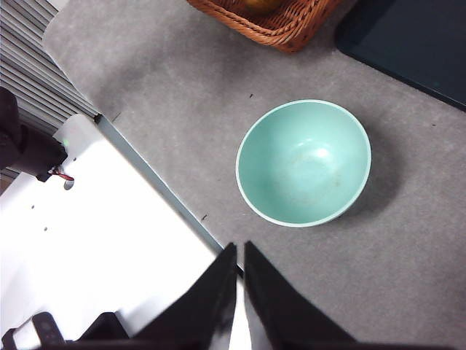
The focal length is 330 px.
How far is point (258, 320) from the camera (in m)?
0.086
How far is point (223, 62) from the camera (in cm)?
43.4
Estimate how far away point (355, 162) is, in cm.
30.6
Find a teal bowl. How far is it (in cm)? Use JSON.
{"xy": [303, 160], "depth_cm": 34.2}
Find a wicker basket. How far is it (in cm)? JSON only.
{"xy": [285, 29], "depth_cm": 33.4}
